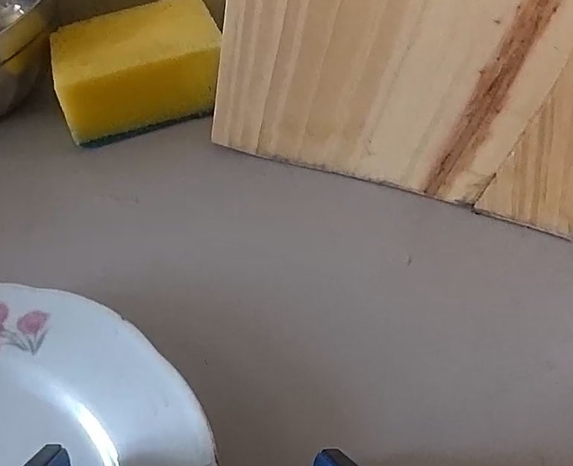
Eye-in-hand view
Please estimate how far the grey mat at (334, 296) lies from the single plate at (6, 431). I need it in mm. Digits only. 121
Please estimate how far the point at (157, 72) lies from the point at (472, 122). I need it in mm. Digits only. 128
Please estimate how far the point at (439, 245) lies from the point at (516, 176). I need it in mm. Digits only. 40
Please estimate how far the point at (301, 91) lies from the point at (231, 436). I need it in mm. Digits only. 123
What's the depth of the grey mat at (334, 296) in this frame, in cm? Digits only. 19.3
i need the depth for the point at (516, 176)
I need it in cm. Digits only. 19.4
